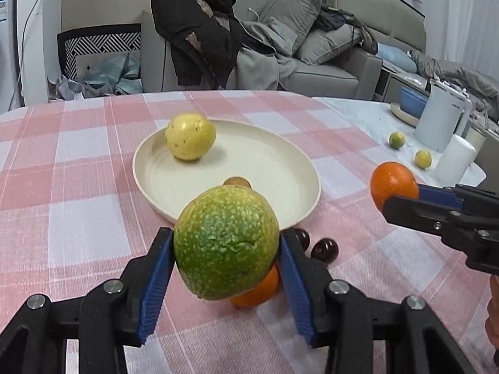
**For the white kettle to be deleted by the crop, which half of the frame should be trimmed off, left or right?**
right

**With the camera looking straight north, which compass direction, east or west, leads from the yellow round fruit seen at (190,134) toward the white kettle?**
east

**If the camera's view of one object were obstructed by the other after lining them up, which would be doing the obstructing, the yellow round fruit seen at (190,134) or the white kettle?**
the yellow round fruit

